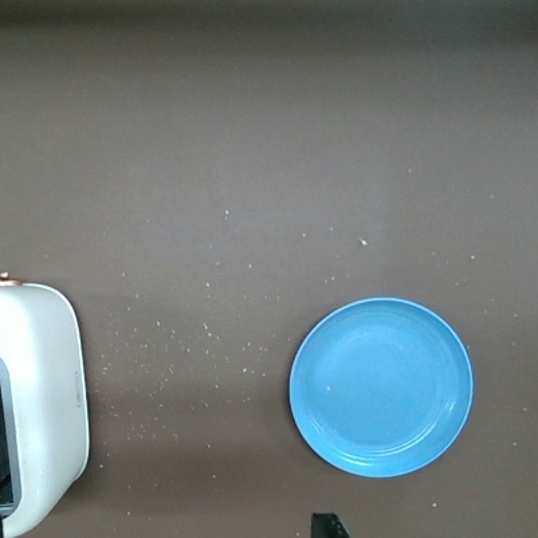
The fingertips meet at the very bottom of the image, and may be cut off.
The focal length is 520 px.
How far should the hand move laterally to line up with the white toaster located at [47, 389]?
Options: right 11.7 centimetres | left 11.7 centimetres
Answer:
left 11.7 centimetres
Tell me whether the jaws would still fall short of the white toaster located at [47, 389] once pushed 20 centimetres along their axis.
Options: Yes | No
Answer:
Yes
